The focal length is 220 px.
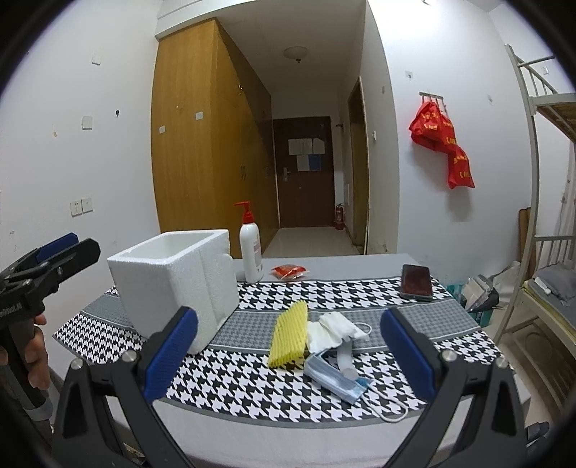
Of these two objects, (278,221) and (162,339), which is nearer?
(162,339)

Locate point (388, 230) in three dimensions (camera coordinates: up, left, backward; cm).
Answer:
(11.1, -76.1, -156.2)

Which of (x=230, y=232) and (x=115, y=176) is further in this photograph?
(x=230, y=232)

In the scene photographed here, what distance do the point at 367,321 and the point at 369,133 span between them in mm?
1960

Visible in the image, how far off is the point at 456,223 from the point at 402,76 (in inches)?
43.82

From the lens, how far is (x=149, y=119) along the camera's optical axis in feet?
4.473

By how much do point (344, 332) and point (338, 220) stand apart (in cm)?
370.4

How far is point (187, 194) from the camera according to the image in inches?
61.34

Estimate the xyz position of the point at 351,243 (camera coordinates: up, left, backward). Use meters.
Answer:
(0.029, -0.926, -3.158)

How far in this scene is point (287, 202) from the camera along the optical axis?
13.312ft

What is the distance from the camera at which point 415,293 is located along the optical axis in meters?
0.409

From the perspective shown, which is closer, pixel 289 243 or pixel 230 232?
pixel 230 232

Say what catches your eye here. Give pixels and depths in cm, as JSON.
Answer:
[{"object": "white cloth", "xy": [333, 326], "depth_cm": 31.4}, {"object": "checked cloth", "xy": [230, 374], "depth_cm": 27.1}]

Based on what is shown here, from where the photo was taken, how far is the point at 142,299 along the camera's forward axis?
0.943 ft

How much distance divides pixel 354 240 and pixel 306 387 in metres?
2.972

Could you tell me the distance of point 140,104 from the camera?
120.9 cm

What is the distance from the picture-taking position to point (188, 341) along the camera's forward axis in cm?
9.3

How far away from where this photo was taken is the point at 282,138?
12.105 feet
